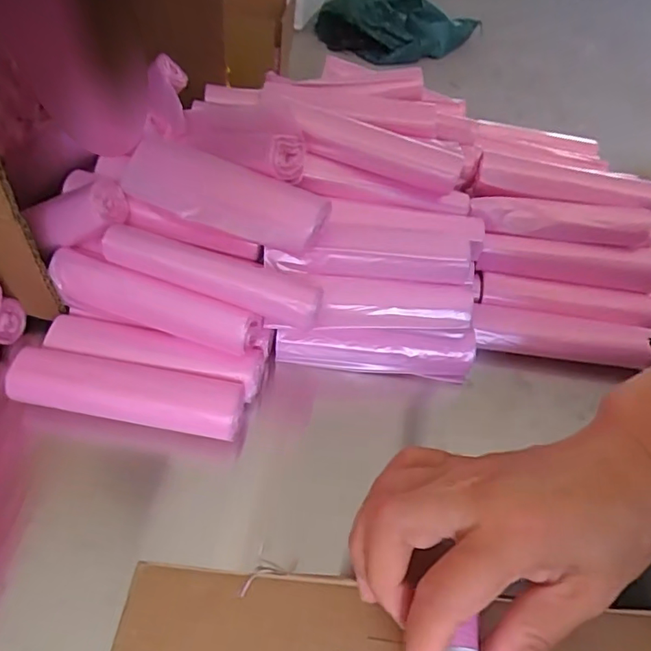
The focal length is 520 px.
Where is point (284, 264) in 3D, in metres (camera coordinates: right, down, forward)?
(-0.024, -0.036, 0.307)

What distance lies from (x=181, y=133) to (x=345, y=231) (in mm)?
139

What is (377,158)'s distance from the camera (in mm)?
325

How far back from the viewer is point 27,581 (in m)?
0.23

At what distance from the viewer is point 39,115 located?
460 mm

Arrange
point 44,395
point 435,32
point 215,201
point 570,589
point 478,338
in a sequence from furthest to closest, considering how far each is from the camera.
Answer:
point 435,32
point 478,338
point 215,201
point 44,395
point 570,589

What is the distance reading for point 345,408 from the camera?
0.32 metres

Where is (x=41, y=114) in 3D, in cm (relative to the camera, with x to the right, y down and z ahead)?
(-25.3, -18.8, 46.0)

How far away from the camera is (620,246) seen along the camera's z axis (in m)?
0.34

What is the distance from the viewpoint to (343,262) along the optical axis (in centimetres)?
30.6

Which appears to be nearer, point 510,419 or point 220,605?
point 220,605

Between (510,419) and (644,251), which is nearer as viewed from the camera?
(510,419)

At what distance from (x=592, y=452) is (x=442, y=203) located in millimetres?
184

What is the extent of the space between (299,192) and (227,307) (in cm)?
7.9

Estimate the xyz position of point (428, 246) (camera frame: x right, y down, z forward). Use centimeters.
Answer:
(6.0, -4.6, 30.3)

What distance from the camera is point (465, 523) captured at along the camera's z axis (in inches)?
7.75

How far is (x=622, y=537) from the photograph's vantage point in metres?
0.19

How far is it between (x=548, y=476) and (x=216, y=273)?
18.5cm

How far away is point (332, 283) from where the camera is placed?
1.019 ft

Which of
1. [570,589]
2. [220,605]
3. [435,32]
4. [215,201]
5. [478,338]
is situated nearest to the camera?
[570,589]

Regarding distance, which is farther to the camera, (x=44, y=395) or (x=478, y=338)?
(x=478, y=338)

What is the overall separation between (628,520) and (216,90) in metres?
0.46

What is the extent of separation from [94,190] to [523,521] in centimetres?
26.8
